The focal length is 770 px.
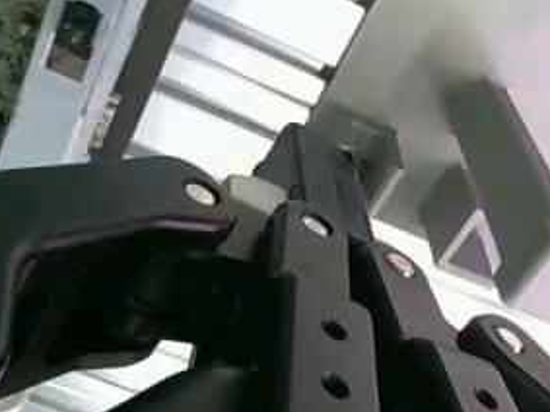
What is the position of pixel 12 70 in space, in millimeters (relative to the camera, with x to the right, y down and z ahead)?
(-120, -62, 349)

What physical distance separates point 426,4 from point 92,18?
0.20 m

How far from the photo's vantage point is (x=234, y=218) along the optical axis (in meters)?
0.12

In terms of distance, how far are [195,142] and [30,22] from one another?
0.10 meters

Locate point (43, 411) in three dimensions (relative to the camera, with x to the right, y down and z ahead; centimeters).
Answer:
(-14.2, 12.6, 46.7)

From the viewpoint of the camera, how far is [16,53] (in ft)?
1.13

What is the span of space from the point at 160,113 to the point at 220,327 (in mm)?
275

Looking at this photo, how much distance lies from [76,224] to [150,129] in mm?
294

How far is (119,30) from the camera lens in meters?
0.20

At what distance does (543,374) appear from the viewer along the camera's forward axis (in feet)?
0.38

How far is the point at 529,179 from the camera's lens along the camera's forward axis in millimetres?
288

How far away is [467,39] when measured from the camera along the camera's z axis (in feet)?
1.15

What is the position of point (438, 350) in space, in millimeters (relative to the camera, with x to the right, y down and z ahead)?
(22, 19, 103)

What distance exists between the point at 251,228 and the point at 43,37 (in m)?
0.09

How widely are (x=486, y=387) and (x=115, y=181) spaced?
2.25 inches

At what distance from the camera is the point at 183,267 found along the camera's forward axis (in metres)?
0.11

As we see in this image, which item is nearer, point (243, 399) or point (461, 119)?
point (243, 399)

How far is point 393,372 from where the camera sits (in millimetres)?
109

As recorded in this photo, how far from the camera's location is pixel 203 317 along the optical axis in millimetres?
116
